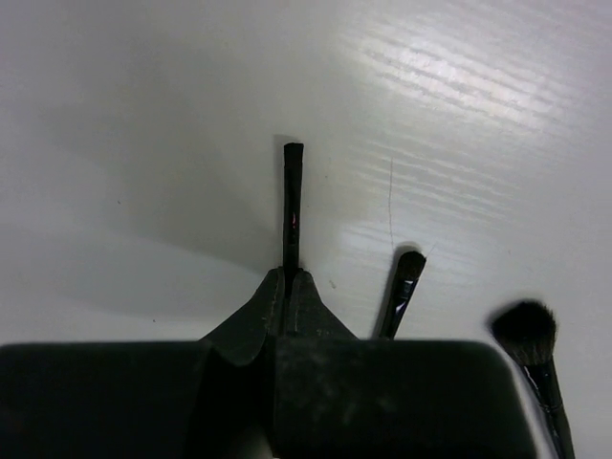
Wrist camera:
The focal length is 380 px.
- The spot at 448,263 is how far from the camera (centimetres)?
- approx. 15.1 centimetres
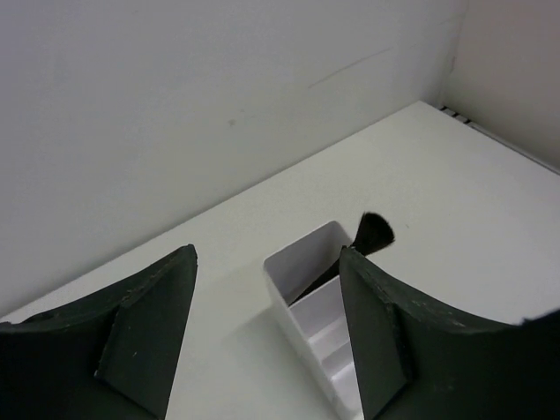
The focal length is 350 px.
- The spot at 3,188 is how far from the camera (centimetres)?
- approx. 37.4 centimetres
